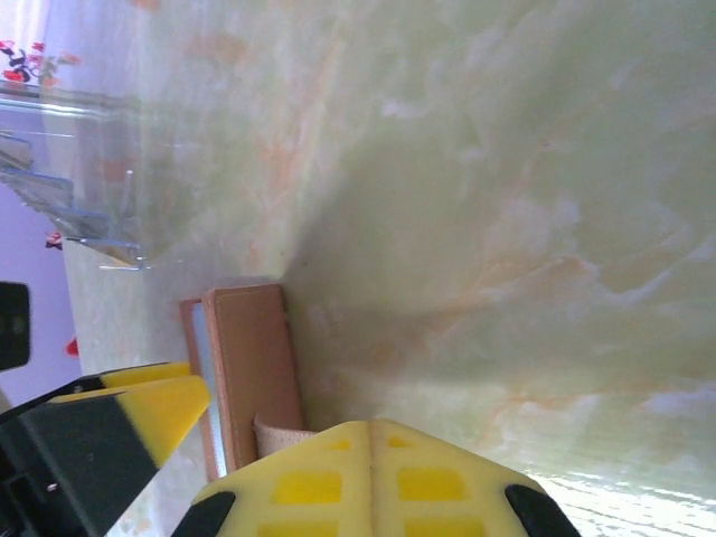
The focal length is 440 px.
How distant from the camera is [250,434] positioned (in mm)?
169

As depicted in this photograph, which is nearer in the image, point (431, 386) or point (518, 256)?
point (518, 256)

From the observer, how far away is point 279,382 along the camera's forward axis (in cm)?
18.7

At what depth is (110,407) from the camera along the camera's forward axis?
0.175 m

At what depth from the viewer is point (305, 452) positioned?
0.247 feet

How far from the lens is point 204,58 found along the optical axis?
0.770 feet

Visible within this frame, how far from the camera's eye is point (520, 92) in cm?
10.8

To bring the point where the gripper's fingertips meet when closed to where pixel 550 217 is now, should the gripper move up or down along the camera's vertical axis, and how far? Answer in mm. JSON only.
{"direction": "up", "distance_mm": 49}

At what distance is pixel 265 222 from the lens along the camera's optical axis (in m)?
0.204

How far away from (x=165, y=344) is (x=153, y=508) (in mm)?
187

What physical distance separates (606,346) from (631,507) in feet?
0.122

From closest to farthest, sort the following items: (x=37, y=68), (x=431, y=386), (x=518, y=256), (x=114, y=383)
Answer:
(x=518, y=256) → (x=431, y=386) → (x=114, y=383) → (x=37, y=68)

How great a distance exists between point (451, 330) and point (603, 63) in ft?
0.256

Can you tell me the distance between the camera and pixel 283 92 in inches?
7.21

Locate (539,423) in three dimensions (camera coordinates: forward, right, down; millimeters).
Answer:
(113, 47, 40)

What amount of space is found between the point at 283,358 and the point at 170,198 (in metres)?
0.161

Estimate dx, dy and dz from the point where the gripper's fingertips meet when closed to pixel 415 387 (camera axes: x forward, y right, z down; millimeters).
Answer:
(52, 16, 3)

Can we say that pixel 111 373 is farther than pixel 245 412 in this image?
Yes

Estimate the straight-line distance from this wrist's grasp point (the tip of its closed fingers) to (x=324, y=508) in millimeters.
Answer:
33

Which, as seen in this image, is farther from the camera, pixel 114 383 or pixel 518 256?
pixel 114 383

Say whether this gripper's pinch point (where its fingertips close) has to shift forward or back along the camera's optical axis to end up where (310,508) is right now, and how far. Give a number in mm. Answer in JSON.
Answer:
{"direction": "back", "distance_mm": 32}

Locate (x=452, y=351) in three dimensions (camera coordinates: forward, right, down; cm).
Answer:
(13.2, 2.8, 2.5)

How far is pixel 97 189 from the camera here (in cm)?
33.2

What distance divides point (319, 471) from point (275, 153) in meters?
0.151

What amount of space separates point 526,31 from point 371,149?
0.193 feet

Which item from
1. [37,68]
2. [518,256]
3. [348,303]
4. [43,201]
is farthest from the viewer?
[37,68]

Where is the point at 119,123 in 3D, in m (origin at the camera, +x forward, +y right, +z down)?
(0.362, -0.203, -0.122)
